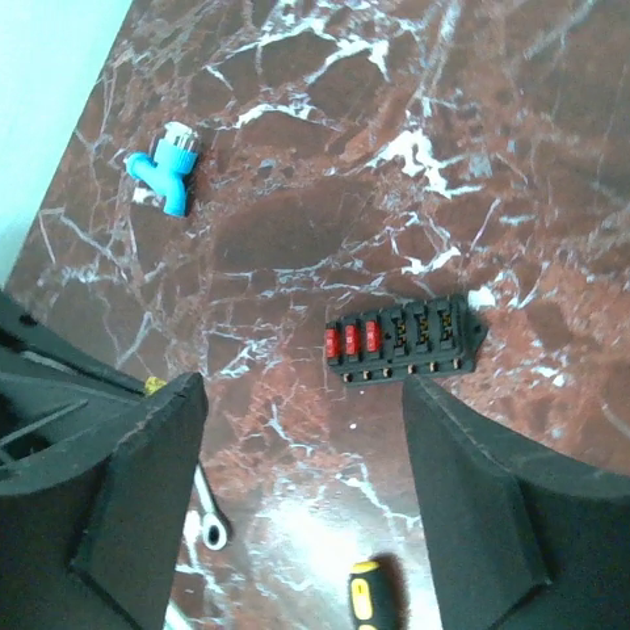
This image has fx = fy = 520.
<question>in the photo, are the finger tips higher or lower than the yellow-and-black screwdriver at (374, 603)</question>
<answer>In the photo, the finger tips appear higher than the yellow-and-black screwdriver at (374, 603).</answer>
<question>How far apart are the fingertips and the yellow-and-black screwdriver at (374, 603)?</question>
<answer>The straight-line distance between the gripper tips and the yellow-and-black screwdriver at (374, 603) is 0.224 m.</answer>
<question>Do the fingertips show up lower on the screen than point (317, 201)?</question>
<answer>Yes.</answer>
